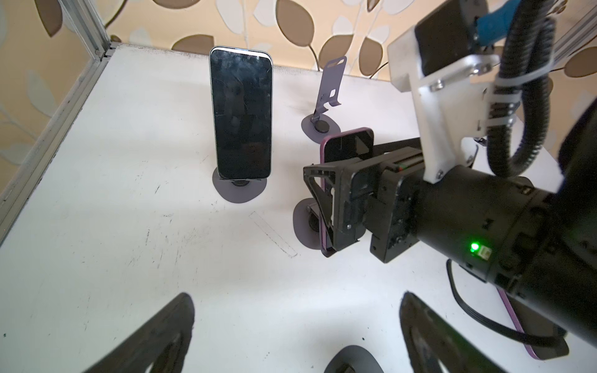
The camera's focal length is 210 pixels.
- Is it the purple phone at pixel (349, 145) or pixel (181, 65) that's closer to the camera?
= purple phone at pixel (349, 145)
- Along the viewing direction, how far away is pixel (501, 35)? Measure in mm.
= 103
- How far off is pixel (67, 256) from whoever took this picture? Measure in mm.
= 249
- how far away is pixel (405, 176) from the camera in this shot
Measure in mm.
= 123
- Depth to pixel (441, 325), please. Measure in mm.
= 72
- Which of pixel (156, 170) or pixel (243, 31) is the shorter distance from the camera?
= pixel (156, 170)
